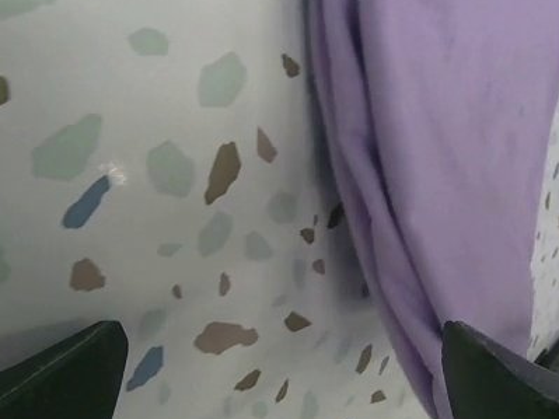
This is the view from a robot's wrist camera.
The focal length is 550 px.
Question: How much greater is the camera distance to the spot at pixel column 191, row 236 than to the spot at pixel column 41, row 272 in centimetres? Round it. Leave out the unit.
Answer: 3

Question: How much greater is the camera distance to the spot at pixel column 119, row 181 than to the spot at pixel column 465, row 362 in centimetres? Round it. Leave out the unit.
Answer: 3

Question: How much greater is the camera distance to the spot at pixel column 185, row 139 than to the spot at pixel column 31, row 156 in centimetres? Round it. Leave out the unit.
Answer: 3

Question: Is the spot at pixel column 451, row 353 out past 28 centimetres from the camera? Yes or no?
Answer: no

